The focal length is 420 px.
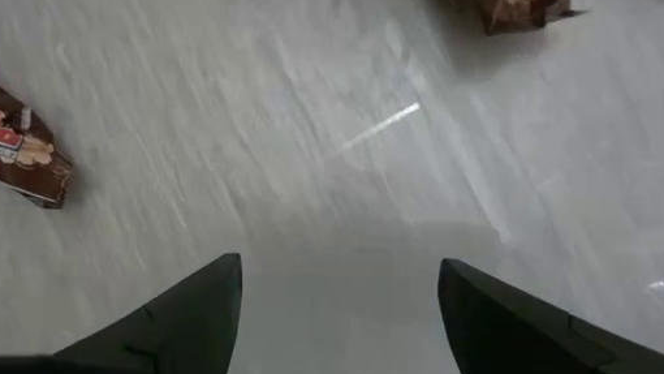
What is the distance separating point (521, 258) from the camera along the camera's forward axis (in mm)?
171

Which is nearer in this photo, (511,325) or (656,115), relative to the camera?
(511,325)

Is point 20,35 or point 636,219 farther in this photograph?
point 20,35

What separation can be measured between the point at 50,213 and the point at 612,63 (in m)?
0.246

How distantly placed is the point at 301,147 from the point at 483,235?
0.269 feet

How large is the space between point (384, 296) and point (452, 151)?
6.5 cm

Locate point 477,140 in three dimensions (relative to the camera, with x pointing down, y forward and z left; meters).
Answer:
(-0.019, 0.174, -0.058)

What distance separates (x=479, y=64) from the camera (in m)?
0.175

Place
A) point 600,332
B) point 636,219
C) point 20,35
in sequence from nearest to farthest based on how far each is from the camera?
point 600,332
point 636,219
point 20,35

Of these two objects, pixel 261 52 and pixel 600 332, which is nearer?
pixel 600 332

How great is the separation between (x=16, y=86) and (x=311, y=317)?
0.567 ft

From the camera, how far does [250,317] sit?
0.177 meters

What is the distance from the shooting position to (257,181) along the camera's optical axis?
7.05 inches

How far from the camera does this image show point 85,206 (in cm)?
18.3

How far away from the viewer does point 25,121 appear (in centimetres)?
16.9

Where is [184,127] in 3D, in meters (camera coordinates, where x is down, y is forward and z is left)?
(-0.026, 0.182, 0.065)

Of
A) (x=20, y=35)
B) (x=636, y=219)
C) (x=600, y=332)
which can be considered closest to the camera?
(x=600, y=332)

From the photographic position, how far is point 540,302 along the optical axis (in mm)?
82

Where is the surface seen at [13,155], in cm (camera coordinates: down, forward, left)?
(-1.3, 15.9, 12.7)

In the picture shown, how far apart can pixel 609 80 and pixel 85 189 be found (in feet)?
0.735

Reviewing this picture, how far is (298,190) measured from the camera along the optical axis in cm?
17.8

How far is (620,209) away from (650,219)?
0.011 metres

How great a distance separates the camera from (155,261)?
18.0 cm
